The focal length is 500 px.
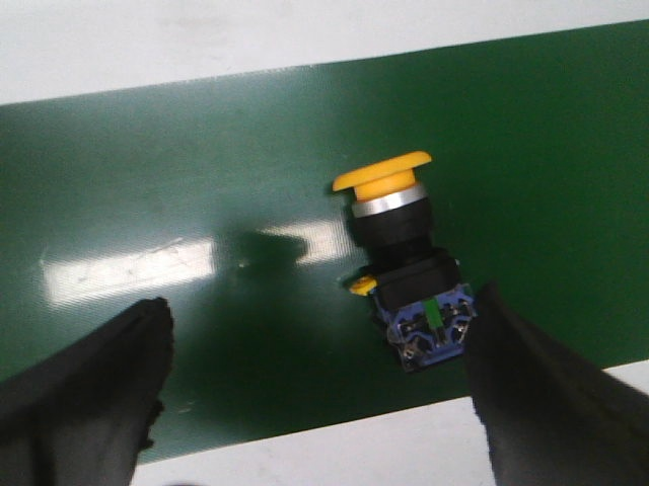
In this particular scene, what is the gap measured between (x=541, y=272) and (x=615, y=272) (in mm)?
34

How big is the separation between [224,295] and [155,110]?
0.08 m

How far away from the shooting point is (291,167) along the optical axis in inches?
8.20

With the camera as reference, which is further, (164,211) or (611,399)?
(164,211)

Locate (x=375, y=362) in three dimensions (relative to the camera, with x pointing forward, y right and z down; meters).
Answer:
(0.208, 0.021, 0.060)

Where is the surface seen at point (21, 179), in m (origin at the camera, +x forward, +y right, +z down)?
(0.197, -0.119, -0.016)

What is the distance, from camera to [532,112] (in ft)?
0.72

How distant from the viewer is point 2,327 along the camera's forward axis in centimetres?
19.3

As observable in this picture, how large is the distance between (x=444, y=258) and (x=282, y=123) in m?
0.09

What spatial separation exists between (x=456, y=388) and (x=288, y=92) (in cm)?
14.4

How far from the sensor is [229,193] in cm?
20.5

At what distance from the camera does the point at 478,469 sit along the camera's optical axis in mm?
217

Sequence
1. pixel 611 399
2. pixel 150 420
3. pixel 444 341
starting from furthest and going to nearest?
pixel 444 341 > pixel 150 420 > pixel 611 399

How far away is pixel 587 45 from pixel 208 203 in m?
0.18

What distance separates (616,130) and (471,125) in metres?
0.07

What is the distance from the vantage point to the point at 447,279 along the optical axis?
0.19 m

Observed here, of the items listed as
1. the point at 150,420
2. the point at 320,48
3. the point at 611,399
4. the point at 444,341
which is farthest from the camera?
the point at 320,48

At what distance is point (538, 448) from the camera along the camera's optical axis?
0.08 meters

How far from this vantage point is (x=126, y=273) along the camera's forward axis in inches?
7.85

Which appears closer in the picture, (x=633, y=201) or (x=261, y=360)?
(x=261, y=360)

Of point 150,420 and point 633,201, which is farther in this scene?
point 633,201

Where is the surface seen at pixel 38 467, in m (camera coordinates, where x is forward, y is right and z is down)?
(0.068, -0.039, 0.033)

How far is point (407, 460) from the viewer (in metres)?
0.21
